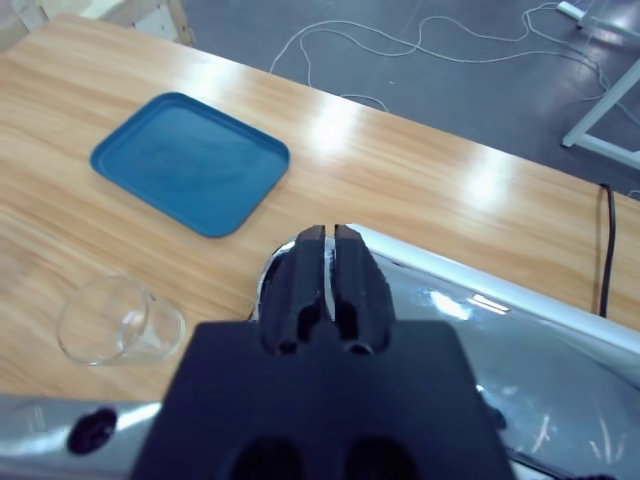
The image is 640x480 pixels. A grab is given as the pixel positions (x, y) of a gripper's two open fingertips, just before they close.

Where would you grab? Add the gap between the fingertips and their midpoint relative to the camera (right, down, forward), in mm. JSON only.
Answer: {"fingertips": [[118, 379], [168, 291]], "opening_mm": 84, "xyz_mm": [-169, 73, 273]}

